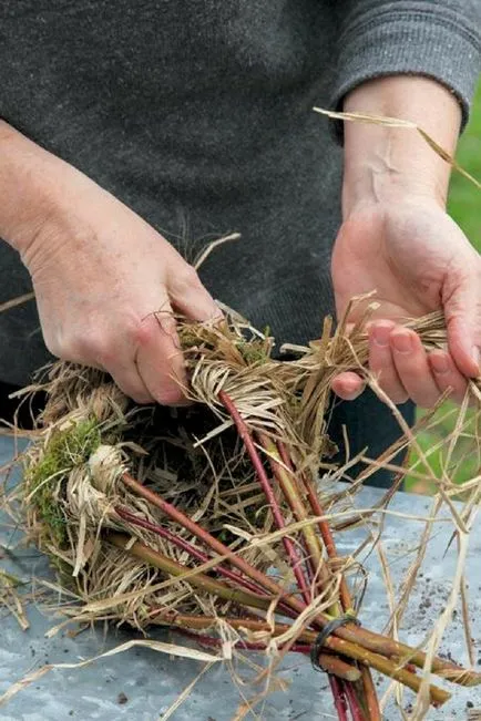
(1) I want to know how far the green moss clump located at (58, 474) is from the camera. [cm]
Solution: Approx. 94 centimeters.
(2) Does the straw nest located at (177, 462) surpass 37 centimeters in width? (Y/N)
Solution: N.
